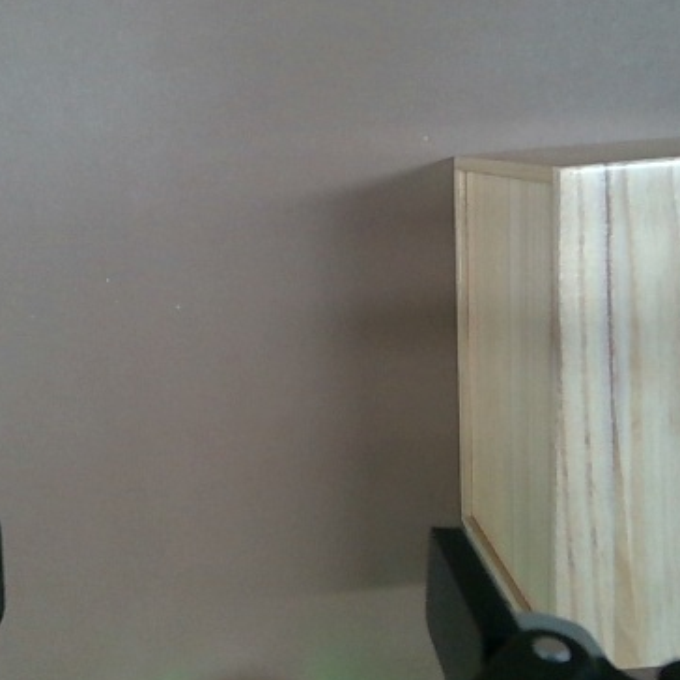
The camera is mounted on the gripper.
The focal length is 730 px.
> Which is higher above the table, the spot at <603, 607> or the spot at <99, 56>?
The spot at <603, 607>
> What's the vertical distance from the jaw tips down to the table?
0.481 m
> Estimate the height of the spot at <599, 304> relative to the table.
0.213 m
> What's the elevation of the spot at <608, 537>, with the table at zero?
0.211 m
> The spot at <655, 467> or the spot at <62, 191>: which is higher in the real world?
The spot at <655, 467>
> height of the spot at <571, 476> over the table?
0.212 m
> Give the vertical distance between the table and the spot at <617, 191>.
0.213 m
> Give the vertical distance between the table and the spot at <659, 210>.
0.213 m
